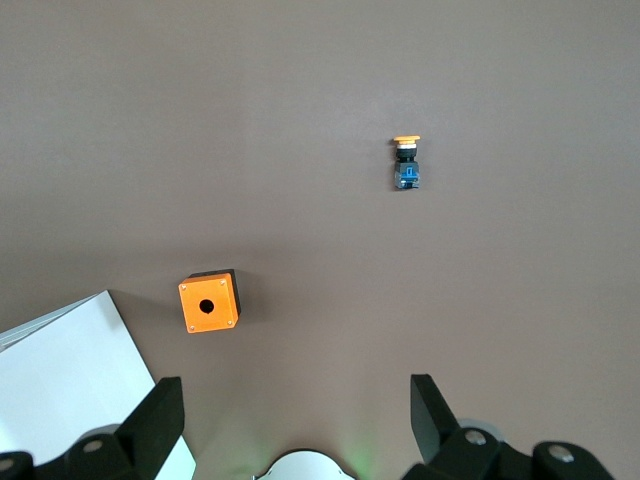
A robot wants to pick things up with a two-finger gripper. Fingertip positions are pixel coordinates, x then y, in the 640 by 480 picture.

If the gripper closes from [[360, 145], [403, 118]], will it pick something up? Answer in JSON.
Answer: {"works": false, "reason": "misses"}

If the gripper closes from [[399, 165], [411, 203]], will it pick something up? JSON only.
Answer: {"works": false, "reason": "finger_hits_object"}

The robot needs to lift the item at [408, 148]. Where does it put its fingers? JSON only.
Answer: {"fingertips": [[390, 163], [420, 162]]}

